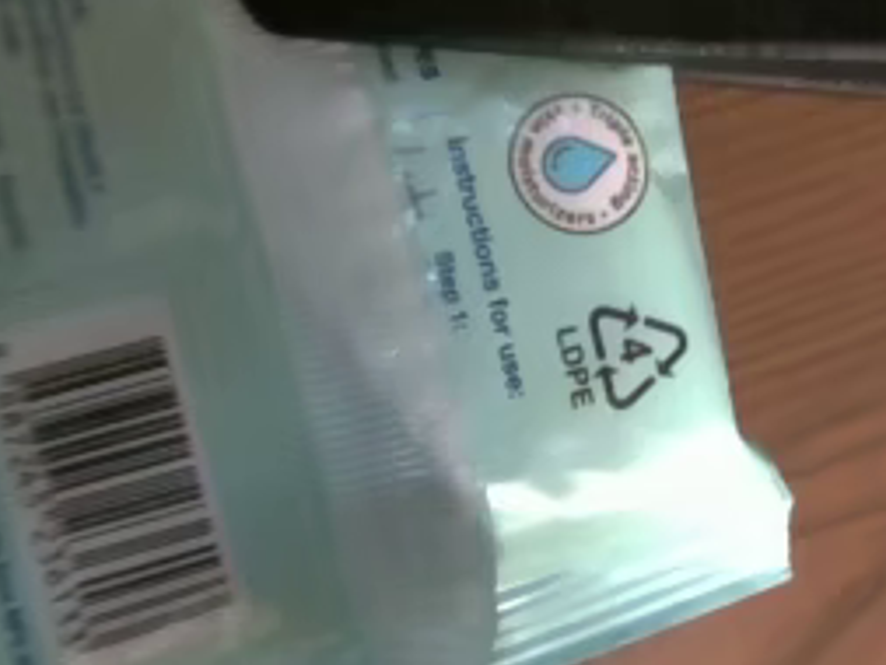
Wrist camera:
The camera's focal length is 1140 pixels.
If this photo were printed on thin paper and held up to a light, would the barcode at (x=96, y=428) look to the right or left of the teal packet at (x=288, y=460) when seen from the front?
left

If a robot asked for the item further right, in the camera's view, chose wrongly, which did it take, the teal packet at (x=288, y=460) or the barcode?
the barcode

